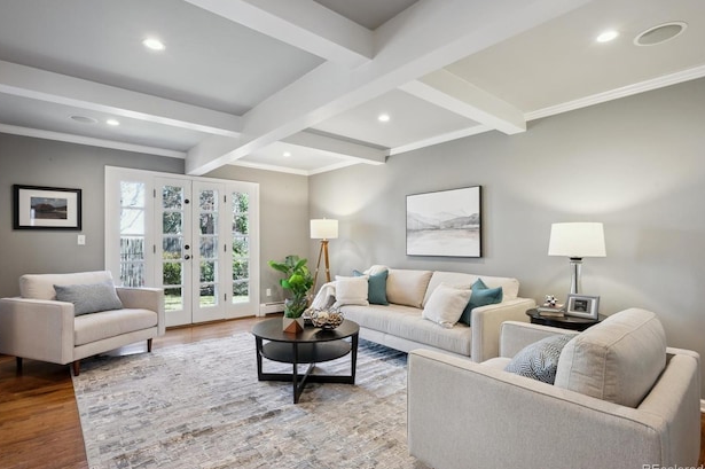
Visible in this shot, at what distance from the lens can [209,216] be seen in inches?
214

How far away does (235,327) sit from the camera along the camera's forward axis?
507 cm

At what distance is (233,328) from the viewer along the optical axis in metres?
5.00

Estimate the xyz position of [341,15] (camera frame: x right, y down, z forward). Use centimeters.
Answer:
(-6, -122, 204)

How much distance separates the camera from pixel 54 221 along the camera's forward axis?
13.7ft

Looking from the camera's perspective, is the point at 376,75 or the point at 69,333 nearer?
the point at 376,75

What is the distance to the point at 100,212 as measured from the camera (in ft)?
14.8

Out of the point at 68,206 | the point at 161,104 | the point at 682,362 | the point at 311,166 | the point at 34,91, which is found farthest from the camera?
the point at 311,166

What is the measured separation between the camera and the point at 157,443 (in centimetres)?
214

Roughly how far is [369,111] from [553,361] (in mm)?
2690

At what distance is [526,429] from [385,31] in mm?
2093

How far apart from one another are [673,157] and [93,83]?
4.44 metres

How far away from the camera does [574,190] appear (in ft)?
10.7

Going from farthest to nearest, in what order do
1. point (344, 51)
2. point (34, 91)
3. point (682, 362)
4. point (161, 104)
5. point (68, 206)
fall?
1. point (68, 206)
2. point (161, 104)
3. point (34, 91)
4. point (344, 51)
5. point (682, 362)

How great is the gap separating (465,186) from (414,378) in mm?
2864

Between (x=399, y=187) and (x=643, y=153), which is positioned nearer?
(x=643, y=153)

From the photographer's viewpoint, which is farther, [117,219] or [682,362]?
[117,219]

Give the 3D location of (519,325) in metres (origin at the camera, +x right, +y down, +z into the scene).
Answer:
(1.06, 0.58, 2.33)

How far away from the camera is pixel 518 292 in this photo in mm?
3600

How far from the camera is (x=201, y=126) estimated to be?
3444 mm

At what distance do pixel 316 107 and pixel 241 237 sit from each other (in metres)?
3.53

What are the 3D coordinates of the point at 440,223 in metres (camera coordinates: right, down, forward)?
(1.03, -0.13, 4.30)

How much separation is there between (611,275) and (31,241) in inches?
229
